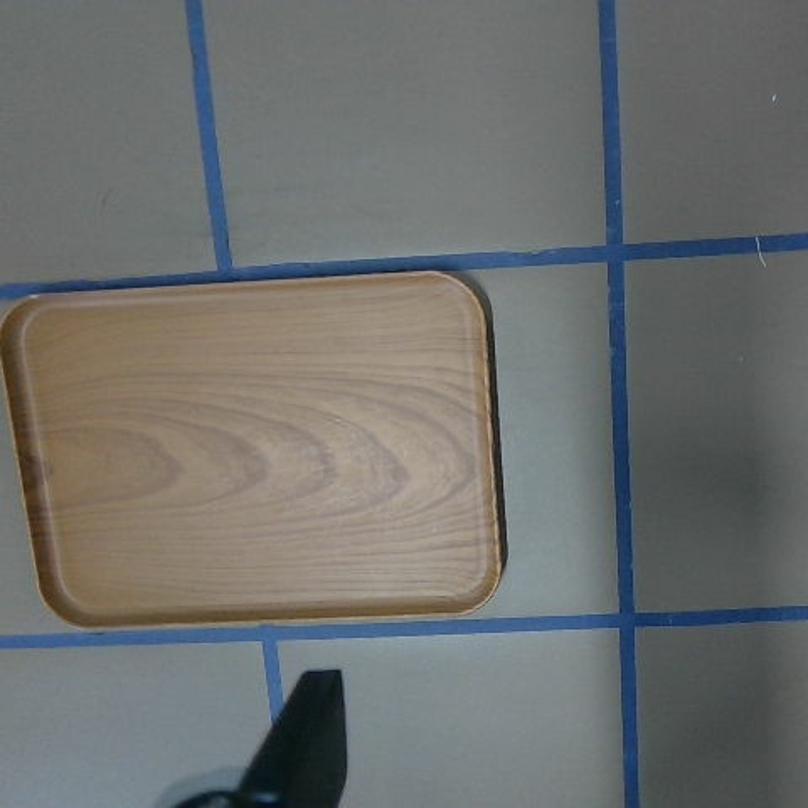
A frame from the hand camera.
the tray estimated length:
31.4 centimeters
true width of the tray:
22.4 centimeters
